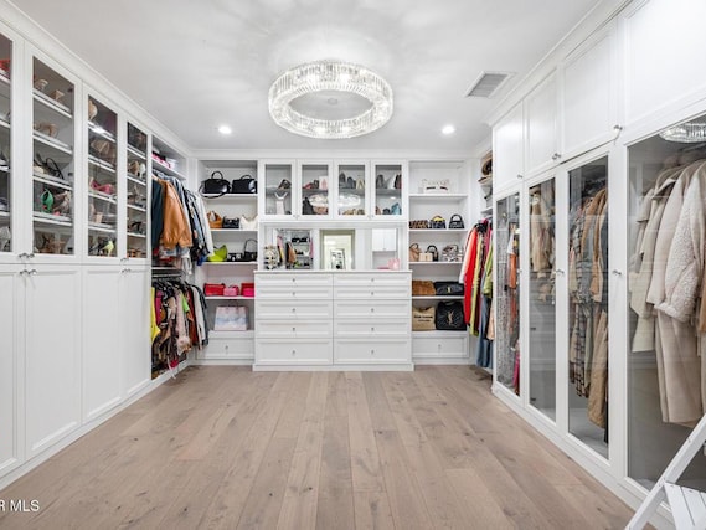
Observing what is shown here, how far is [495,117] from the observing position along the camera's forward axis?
9.90 feet

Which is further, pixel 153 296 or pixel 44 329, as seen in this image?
pixel 153 296

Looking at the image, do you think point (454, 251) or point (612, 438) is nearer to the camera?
point (612, 438)

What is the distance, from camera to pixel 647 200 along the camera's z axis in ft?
5.31

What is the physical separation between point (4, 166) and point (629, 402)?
10.8 ft

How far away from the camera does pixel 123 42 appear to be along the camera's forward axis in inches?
82.8

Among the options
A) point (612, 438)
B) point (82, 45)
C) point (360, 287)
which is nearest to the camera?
point (612, 438)

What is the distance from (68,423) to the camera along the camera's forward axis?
2.15 m

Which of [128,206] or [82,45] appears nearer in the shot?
[82,45]

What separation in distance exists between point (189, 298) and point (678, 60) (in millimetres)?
3874

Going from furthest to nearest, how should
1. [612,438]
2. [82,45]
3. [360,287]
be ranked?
[360,287] → [82,45] → [612,438]

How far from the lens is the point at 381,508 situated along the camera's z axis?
1.61m

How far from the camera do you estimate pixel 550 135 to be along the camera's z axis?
7.48 feet

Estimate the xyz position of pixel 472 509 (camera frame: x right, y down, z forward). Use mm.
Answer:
(537, 1104, 1606)

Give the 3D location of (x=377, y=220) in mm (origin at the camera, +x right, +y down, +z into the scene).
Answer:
(286, -522, 4130)

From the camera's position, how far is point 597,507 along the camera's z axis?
163 cm

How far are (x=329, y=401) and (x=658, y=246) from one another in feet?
7.75

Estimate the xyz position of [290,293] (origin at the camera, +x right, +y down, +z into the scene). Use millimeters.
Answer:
(-671, 306, 3788)

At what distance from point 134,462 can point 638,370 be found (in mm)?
2657

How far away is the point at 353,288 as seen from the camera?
3.81 metres

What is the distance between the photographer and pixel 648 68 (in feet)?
5.15

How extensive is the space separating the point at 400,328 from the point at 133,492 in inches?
105

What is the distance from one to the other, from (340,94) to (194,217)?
1903 mm
